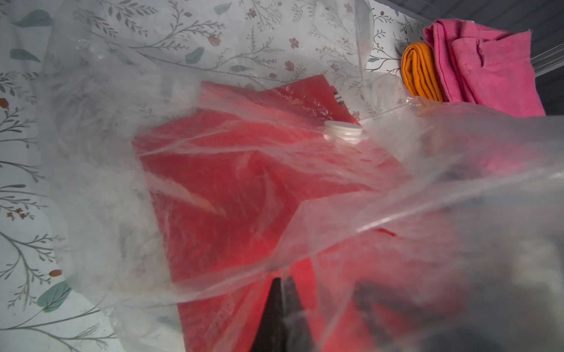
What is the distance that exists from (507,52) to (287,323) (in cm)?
54.1

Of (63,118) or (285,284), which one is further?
(63,118)

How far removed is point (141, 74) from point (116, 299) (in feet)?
0.72

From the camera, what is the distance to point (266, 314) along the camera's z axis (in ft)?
0.23

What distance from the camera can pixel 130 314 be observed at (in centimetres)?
18.4

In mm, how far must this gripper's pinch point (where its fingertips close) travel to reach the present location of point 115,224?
189

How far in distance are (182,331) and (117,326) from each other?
0.06 meters

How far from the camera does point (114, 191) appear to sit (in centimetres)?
19.6

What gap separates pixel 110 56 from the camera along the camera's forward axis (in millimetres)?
215

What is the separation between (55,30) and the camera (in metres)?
0.20

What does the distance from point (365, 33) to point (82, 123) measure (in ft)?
1.41

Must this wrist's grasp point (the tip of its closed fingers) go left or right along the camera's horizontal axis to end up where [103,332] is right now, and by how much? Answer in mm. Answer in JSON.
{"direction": "left", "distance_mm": 160}

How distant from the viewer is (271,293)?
8.1cm

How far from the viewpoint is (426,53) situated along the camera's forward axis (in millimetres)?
328

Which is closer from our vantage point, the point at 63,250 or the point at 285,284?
the point at 285,284

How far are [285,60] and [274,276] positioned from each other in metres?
0.27

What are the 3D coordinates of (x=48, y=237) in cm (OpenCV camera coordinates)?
(-20.8, 5.2, 17.5)

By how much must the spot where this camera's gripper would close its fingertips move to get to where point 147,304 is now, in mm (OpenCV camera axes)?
(-129, 66, 93)

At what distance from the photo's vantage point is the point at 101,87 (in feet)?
0.68

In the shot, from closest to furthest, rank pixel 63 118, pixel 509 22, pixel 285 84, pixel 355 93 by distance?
pixel 63 118, pixel 285 84, pixel 355 93, pixel 509 22

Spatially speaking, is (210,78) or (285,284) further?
(210,78)

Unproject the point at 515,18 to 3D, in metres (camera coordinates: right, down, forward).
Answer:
(0.545, -0.342, 0.458)

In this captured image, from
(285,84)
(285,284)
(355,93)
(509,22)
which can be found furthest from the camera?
(509,22)

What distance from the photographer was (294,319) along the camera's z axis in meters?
0.07

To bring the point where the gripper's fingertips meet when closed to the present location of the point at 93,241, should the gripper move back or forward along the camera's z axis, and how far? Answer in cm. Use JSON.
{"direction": "forward", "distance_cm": 8.9}

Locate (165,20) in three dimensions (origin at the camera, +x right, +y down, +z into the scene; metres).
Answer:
(-0.142, -0.178, 0.241)

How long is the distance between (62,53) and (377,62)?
43.2cm
